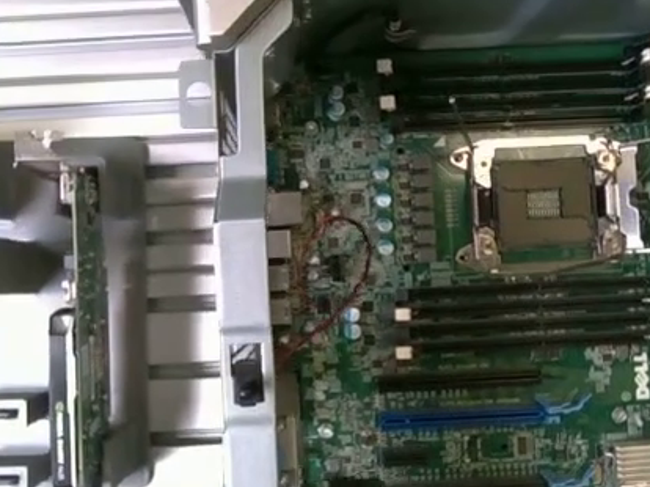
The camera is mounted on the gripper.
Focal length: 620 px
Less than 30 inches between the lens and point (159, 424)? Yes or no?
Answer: Yes
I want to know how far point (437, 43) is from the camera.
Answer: Around 14.1 inches
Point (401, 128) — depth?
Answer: Around 13.9 inches
